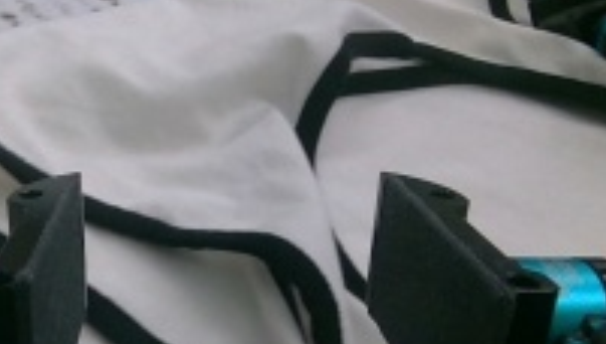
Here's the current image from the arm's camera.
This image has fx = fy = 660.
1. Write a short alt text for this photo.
Black gripper jaws are held open in front of a rumpled white cloth with black trim.
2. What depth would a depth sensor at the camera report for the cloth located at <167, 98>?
21.0cm
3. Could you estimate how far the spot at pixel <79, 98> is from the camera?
20.0cm
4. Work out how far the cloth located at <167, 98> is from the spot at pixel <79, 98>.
2.8cm
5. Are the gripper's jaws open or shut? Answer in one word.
Open
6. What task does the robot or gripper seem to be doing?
It seems to be handling a piece of fabric, perhaps to pick it up or fold it.
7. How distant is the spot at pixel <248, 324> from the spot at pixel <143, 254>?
3.4cm
